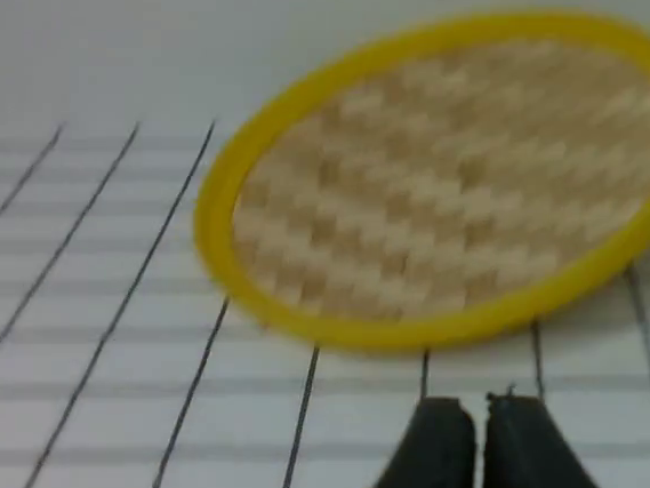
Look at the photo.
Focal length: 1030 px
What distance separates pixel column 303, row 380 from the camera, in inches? Roughly 17.1 in.
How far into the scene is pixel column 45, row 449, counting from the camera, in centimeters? Roughly 41.5 cm.
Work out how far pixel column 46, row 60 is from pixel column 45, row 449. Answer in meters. Roughly 0.319 m.
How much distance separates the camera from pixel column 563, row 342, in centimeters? Roughly 43.4 cm.
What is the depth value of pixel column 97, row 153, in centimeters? Roughly 64.6 cm.
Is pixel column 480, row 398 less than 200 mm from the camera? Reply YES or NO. NO.
